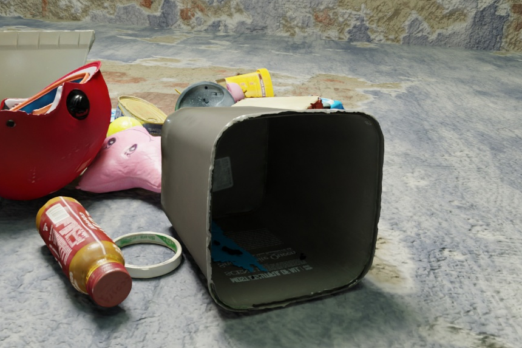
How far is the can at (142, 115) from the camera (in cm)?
105.7
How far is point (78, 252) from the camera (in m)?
0.560
